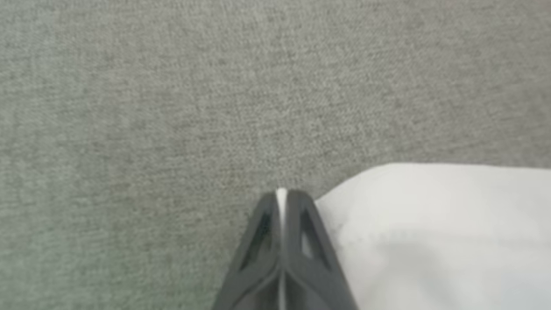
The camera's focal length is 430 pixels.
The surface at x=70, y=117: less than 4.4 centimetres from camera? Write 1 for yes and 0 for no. 0
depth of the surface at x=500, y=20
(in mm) 115 millimetres
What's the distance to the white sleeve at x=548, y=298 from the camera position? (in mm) 87 millimetres
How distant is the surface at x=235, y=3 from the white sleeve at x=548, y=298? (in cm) 10.2 centimetres
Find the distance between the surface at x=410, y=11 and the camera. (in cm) 11.5 centimetres
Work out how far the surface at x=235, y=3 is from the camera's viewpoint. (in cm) 11.3 centimetres
